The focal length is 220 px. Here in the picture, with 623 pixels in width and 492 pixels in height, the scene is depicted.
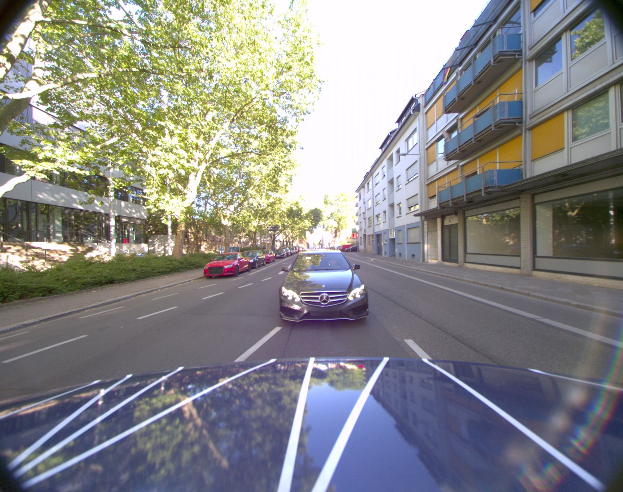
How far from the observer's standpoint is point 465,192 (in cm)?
1048

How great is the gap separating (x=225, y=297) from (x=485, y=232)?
564 inches

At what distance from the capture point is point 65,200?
18817 millimetres

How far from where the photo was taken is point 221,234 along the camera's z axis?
4779 centimetres

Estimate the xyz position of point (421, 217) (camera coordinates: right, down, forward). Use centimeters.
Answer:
(856, -241, 1715)

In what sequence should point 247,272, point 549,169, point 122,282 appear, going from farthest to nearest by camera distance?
1. point 247,272
2. point 122,282
3. point 549,169

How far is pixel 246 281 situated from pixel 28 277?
7.66m

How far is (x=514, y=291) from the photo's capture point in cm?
732

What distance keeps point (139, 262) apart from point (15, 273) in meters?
4.56

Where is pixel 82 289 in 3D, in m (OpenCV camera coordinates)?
(-8.65, 1.54, 8.21)

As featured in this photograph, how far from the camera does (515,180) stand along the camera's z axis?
9009 millimetres

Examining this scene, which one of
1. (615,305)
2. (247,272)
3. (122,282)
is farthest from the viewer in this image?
(247,272)

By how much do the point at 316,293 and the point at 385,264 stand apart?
54.1ft

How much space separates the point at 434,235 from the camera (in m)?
16.9

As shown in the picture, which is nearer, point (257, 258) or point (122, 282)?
point (122, 282)

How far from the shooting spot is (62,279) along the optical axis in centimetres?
824

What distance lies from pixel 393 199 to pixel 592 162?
17.8 metres

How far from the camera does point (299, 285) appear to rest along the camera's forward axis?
479 cm

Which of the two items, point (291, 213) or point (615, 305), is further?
point (291, 213)

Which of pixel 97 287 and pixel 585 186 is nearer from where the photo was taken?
pixel 585 186

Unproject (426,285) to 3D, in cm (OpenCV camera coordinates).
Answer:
(473, 155, 908)

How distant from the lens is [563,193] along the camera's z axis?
7.70 m

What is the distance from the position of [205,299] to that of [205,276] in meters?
5.09
